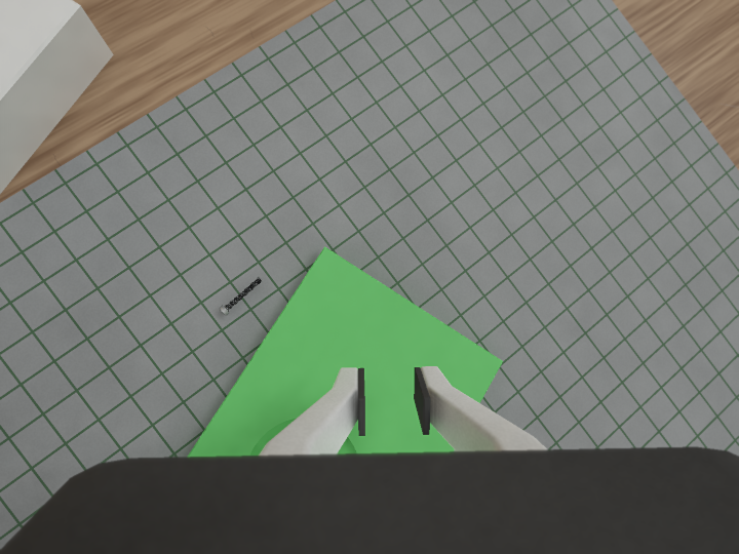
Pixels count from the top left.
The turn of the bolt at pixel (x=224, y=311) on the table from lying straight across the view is 43°.
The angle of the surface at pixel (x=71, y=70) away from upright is 0°.
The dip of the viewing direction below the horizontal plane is 79°.
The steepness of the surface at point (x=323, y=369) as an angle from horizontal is 0°.
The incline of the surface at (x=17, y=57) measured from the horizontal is 0°.
